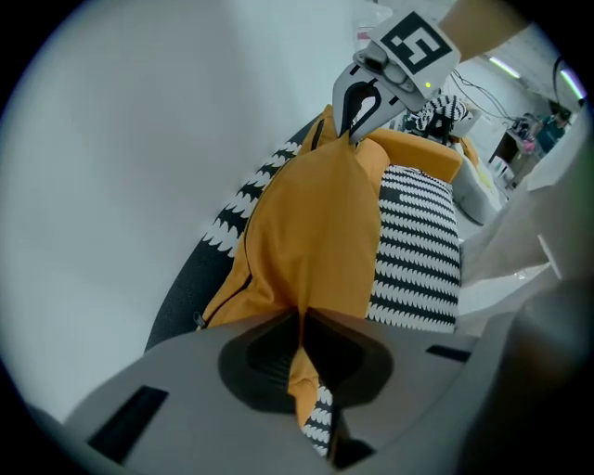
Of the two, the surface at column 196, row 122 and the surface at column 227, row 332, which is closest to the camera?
the surface at column 227, row 332
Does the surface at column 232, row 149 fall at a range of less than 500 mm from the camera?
yes
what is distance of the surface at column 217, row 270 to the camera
~200 mm
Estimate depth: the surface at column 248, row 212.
~236 mm
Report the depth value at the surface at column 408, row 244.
~398 mm
